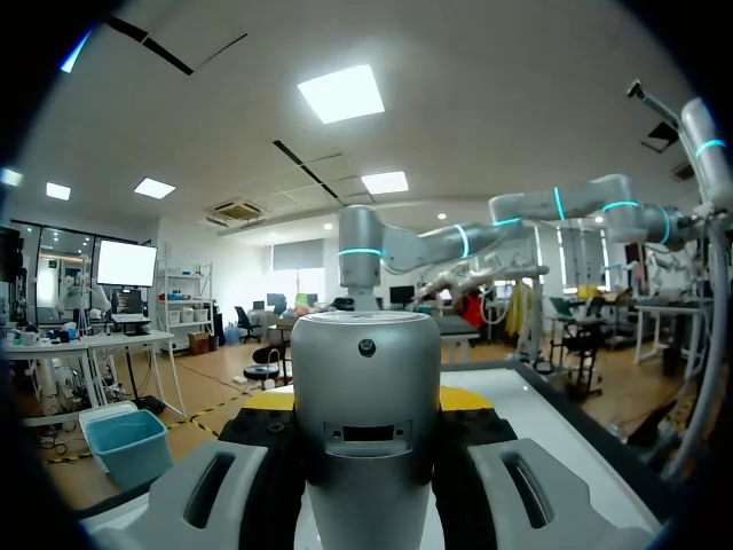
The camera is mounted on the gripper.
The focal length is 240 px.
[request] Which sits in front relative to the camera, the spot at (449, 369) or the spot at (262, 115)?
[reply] The spot at (449, 369)
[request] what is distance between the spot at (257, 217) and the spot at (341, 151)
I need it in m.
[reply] 2.61 m
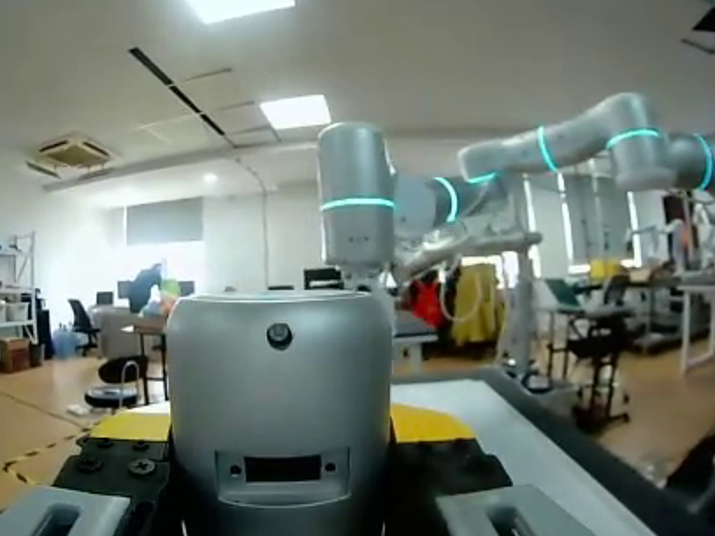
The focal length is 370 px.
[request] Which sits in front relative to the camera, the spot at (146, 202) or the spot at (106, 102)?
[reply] The spot at (106, 102)
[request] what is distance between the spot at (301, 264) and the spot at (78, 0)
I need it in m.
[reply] 4.25 m
